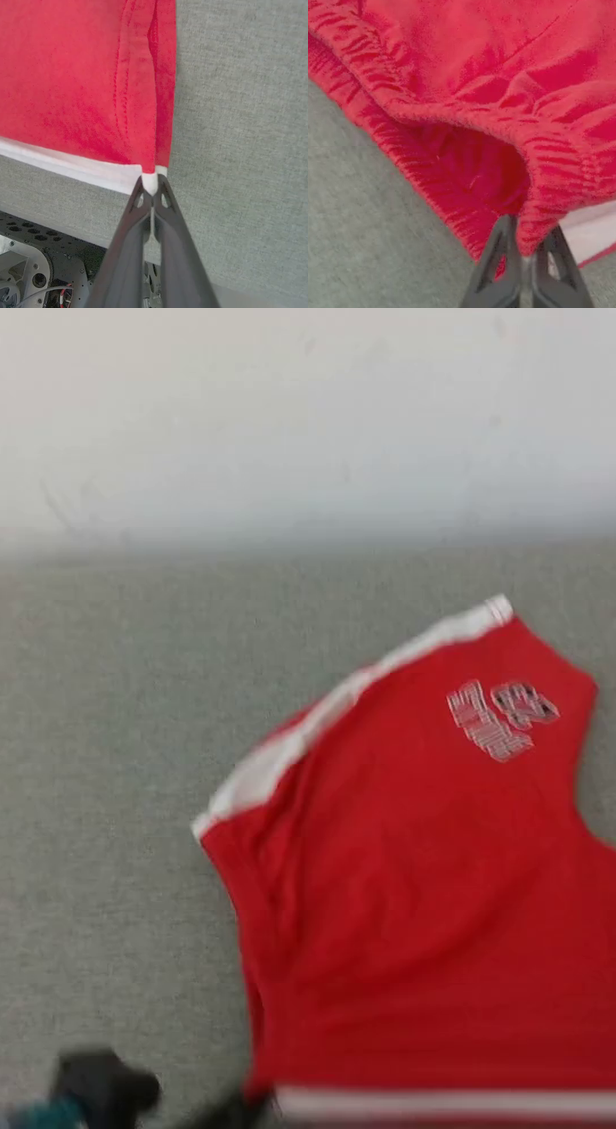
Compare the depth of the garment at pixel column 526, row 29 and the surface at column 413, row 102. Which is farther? the garment at pixel column 526, row 29
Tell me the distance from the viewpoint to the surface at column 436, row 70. 189 millimeters
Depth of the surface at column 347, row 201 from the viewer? 166 millimeters
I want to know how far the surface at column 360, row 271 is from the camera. 154 millimeters
